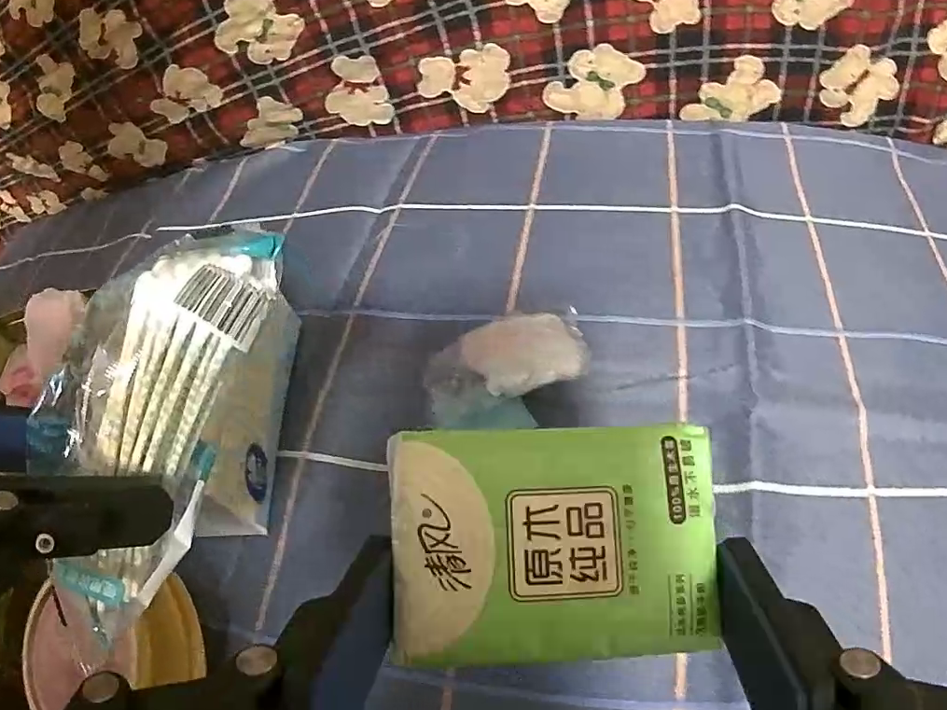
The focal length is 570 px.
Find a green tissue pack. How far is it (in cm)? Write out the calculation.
Position in the image: (535, 544)
Opposite edges: (393, 549), (715, 541)
Apparent span = sqrt((715 - 393)**2 + (549 - 541)**2) = 322 px
Actual span ~ 6.5 cm
Depth = focal length * actual span / apparent span = 570 * 6.5 / 322 = 11.5 cm
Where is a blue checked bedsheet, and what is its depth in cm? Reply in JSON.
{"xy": [898, 341], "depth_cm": 27.3}
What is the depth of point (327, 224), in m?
0.368
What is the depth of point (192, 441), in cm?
12.4
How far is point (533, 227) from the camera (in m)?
0.344
